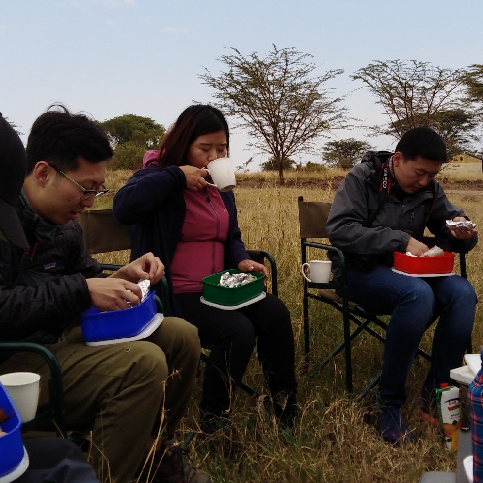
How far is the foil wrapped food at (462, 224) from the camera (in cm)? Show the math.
Endpoints: (445, 222), (475, 224)
Physical size ≈ 14.6 cm
Size in the image = sqrt((475 - 445)^2 + (224 - 222)^2) = 30 px
Focal length ≈ 650 px
Depth = focal length * physical size / size in the image = 650 * 14.6 / 30 = 316.3 cm
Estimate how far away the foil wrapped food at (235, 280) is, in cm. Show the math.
Endpoints: (220, 277), (255, 279)
Physical size ≈ 14.0 cm
Size in the image = sqrt((255 - 220)^2 + (279 - 277)^2) = 35 px
Depth = focal length * physical size / size in the image = 650 * 14.0 / 35 = 260.0 cm
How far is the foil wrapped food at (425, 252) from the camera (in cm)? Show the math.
Endpoints: (407, 249), (444, 253)
Physical size ≈ 17.0 cm
Size in the image = sqrt((444 - 407)^2 + (253 - 249)^2) = 37 px
Depth = focal length * physical size / size in the image = 650 * 17.0 / 37 = 298.6 cm
